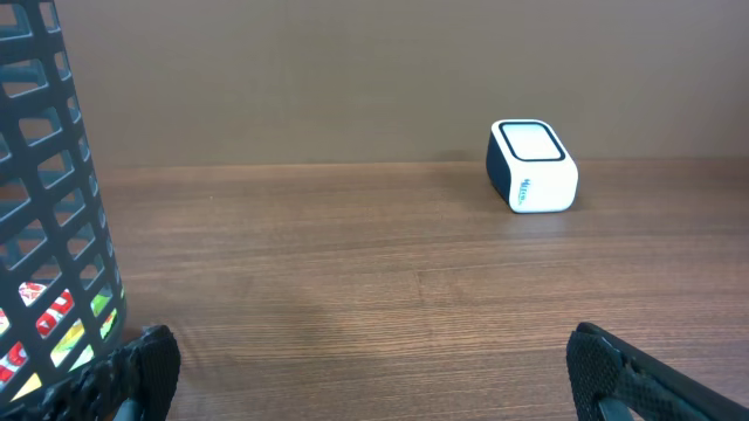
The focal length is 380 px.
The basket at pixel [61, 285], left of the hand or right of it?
left

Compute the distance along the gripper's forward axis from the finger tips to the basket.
3.6 in

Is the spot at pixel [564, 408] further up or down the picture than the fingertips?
down

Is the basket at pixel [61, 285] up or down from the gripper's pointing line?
down

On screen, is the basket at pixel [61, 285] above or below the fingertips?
above

